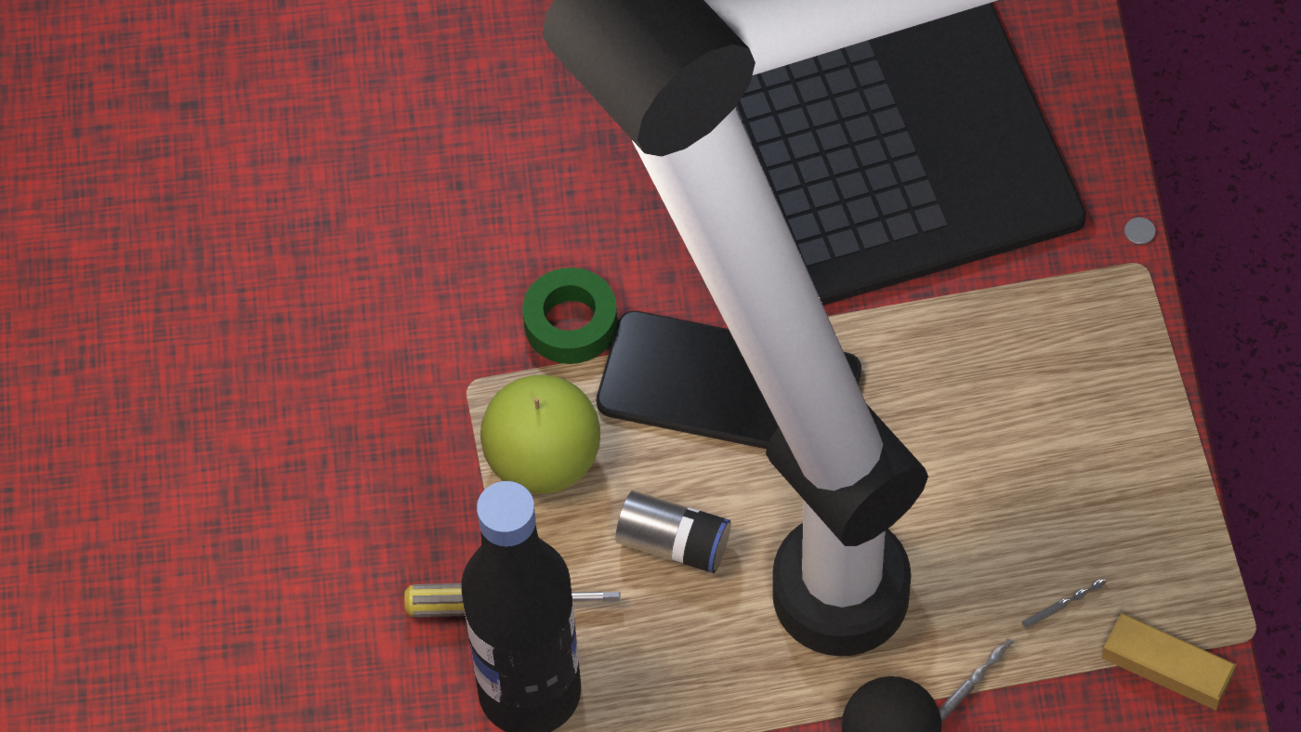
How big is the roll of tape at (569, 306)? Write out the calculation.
True span ≈ 6.1 cm
Endpoints: (569, 267), (569, 363)
Span in the image = 363 − 267 = 96 px
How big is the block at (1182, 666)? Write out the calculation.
True span ≈ 7.3 cm
Endpoints: (1109, 634), (1227, 687)
Span in the image = √((1227 − 1109)² + (687 − 634)²) = 129 px
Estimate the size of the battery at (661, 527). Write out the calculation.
True span ≈ 6.5 cm
Endpoints: (619, 515), (725, 547)
Span in the image = √((725 − 619)² + (547 − 515)²) = 111 px
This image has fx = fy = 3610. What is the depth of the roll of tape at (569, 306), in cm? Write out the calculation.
Distance = focal length × true span ÷ span in the image = 3610 × 6.1 ÷ 96 = 229.4 cm
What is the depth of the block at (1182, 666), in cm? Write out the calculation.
Distance = focal length × true span ÷ span in the image = 3610 × 7.3 ÷ 129 = 204.3 cm
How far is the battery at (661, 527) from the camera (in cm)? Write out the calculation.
Distance = focal length × true span ÷ span in the image = 3610 × 6.5 ÷ 111 = 211.4 cm
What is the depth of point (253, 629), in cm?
211.7
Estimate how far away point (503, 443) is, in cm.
211.0
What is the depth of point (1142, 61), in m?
3.318
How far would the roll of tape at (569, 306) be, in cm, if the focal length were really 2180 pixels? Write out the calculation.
Distance = focal length × true span ÷ span in the image = 2180 × 6.1 ÷ 96 = 138.5 cm
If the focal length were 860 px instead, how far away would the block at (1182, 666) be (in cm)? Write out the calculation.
Distance = focal length × true span ÷ span in the image = 860 × 7.3 ÷ 129 = 48.7 cm
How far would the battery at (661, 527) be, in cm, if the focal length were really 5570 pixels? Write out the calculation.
Distance = focal length × true span ÷ span in the image = 5570 × 6.5 ÷ 111 = 326.2 cm
